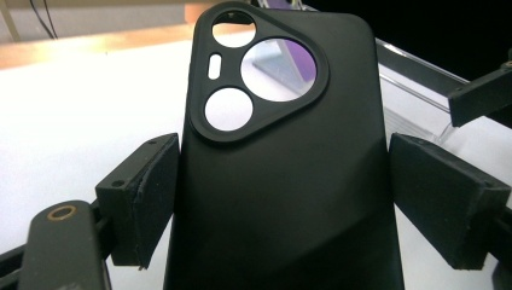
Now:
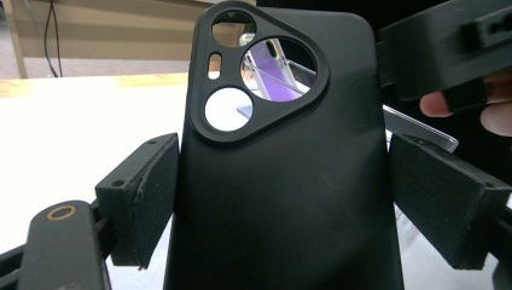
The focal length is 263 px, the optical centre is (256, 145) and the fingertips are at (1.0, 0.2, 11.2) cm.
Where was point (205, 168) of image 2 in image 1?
[275, 163]
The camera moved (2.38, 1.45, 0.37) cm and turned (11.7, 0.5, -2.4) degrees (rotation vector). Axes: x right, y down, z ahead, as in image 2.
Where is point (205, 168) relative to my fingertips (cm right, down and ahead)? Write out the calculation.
In image 1: (275, 163)
Lens distortion: small
Without the rotation = (275, 163) rotated by (-11.7, -0.5, 2.4) degrees = (271, 219)
Parallax in x = 271 - 205 = 66 px
Pixels from centre = 271 - 256 = 15 px
Depth = (focal length * move right - pixels from centre * move ahead) / parallax = (263 * 2.38 - 15 * 0.37) / 66 = (625.94 - 5.55) / 66 = 620.39 / 66 = 9.4 cm
Right of the camera = (x - centre x) * depth / focal length = (205 - 256) * 9.4 / 263 = -1.8 cm
Down from the camera = (y - centre y) * depth / focal length = (168 - 145) * 9.4 / 263 = 0.8 cm
From the fingertips = (right, down, depth) - fingertips = (-1.8, 0.8, 9.4) - (1.0, 0.2, 11.2) = (-2.8, 0.6, -1.8) cm
If I closed now, would that point be between the fingertips? maybe
